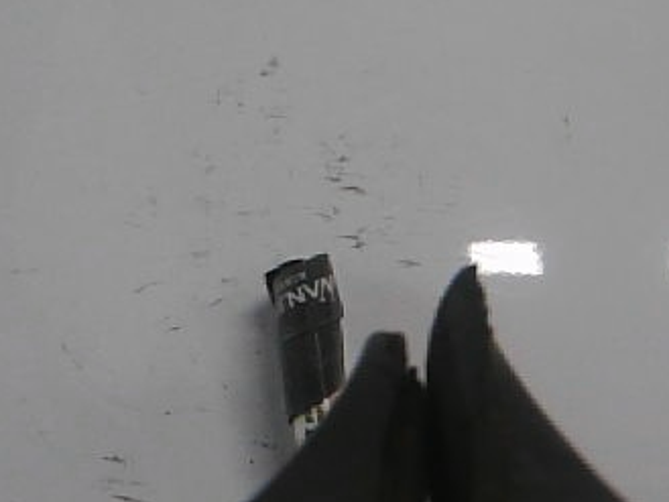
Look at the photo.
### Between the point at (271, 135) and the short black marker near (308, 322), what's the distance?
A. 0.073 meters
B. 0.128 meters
A

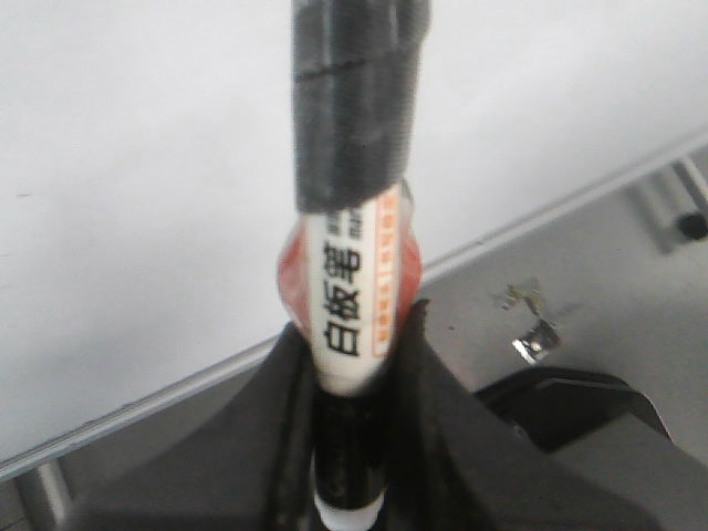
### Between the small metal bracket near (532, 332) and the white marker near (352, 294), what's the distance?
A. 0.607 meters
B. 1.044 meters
B

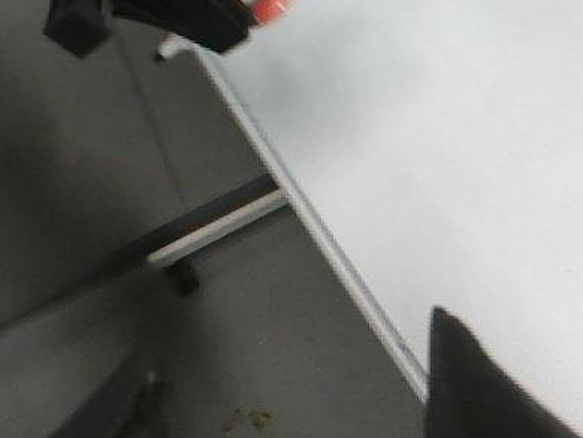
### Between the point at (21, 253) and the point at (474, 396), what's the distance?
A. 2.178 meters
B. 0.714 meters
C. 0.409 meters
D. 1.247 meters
D

